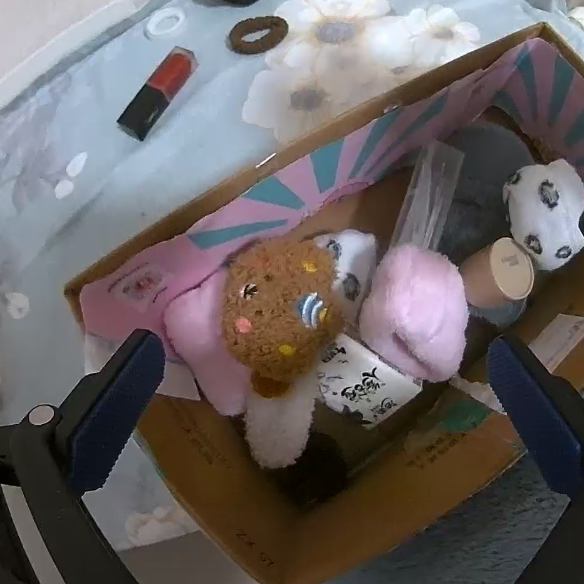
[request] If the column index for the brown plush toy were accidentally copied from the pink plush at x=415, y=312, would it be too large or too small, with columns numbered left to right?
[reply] too large
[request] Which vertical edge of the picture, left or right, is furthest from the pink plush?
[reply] left
